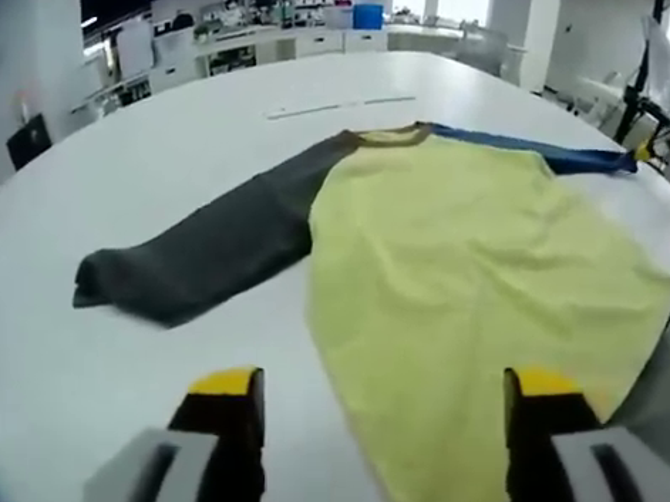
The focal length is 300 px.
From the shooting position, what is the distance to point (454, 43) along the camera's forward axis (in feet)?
8.14

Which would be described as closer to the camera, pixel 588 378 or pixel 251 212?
pixel 588 378

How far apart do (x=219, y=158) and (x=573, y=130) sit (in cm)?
71.8

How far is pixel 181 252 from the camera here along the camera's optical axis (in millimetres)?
259

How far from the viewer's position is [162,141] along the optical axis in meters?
0.48

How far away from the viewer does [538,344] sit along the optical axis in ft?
0.57

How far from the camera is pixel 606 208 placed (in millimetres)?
282

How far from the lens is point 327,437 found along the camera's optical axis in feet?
0.50

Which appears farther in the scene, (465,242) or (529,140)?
(529,140)

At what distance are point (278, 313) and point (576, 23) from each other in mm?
5645

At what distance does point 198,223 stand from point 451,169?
0.29 meters

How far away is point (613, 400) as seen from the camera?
0.13 m

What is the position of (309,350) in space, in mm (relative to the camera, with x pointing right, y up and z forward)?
(-19, -67, 195)

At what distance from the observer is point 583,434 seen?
48mm

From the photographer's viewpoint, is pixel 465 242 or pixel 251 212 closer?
pixel 465 242

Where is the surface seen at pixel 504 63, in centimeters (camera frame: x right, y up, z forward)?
(150.9, 177.8, 207.3)

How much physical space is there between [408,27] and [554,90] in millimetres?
2984

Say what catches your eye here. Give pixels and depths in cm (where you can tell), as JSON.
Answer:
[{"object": "white table", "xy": [128, 154]}, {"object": "dark grey sleeve", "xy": [206, 253], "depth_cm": 25.7}, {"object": "blue sleeve", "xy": [583, 159], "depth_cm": 34.6}]
